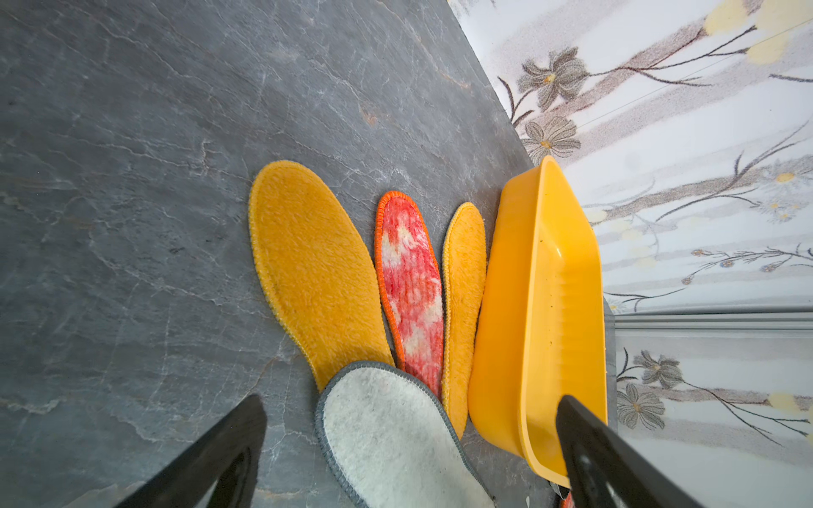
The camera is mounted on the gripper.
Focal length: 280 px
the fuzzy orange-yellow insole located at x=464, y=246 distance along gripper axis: 22.4 cm
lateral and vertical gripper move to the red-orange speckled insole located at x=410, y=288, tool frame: left by 0.2 cm, down by 5.3 cm
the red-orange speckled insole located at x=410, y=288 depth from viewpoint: 25.0 cm
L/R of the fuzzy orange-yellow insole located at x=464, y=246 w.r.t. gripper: right
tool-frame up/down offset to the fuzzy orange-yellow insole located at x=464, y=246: down by 5.2 cm
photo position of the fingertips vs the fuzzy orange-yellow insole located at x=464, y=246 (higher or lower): lower
